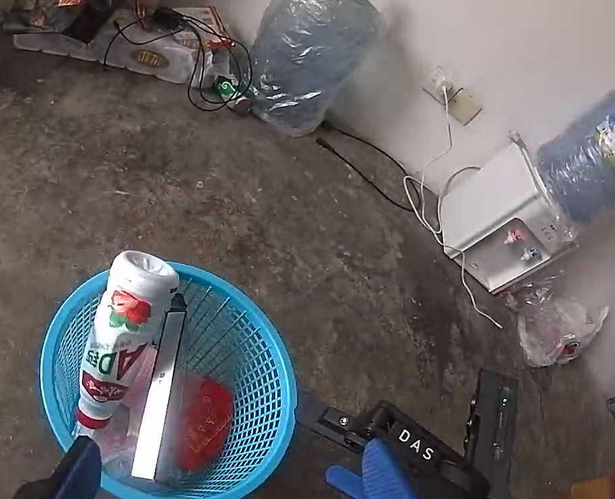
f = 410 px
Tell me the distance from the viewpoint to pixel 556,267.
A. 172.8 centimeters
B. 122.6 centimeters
B.

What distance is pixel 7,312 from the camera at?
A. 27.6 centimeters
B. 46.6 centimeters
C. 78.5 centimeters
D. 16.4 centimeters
B.

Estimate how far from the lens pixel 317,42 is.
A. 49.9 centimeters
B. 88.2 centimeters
B.

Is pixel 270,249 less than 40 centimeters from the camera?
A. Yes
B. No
B.

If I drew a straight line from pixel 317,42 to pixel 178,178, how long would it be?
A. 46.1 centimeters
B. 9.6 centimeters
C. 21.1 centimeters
A.

